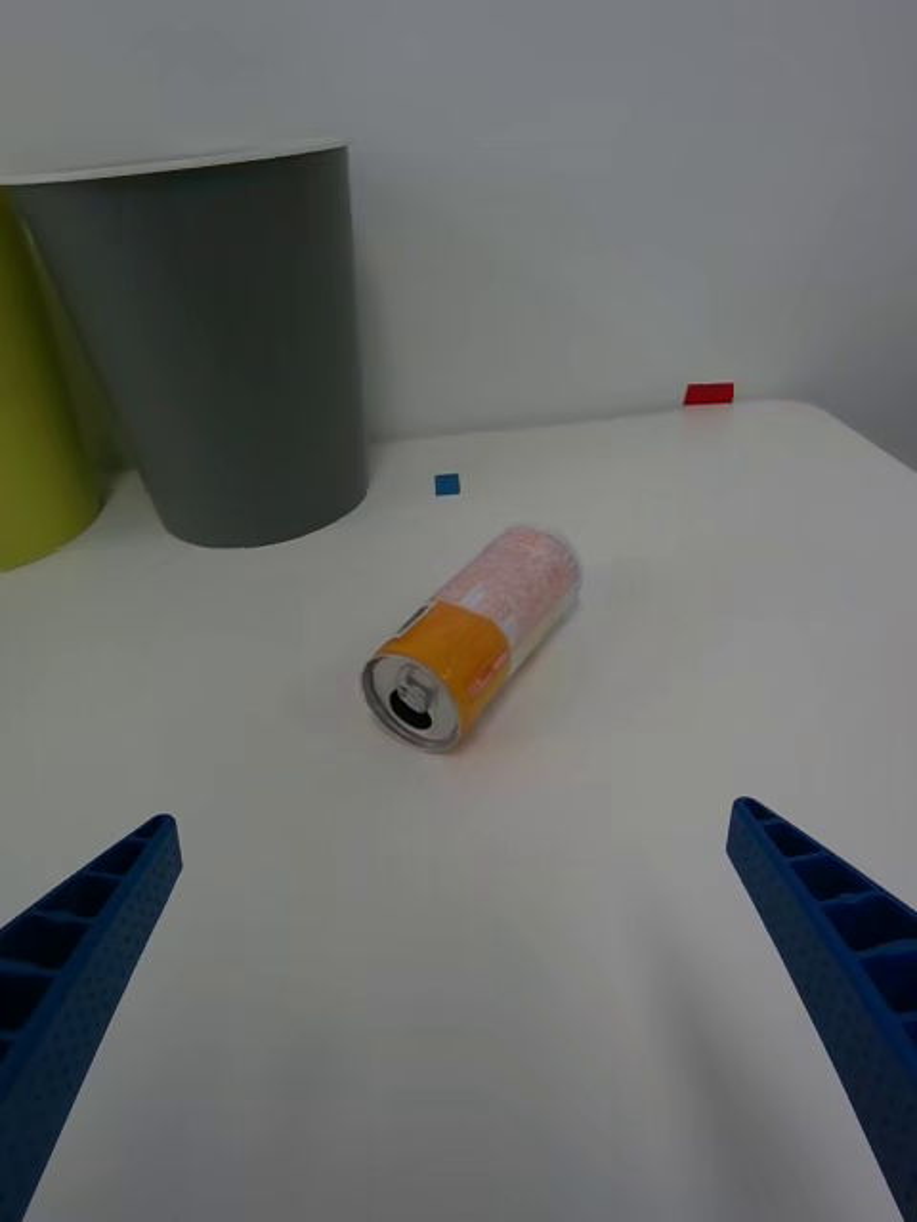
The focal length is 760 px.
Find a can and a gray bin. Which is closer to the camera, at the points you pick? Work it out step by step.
Can: at (447, 663), depth ~ 31.7 cm
Gray bin: at (224, 329), depth ~ 42.2 cm
Depths: 31.7 < 42.2
Closer to the camera: can
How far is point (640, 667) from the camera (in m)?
0.375
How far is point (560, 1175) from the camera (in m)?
0.200
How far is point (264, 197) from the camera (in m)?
0.390
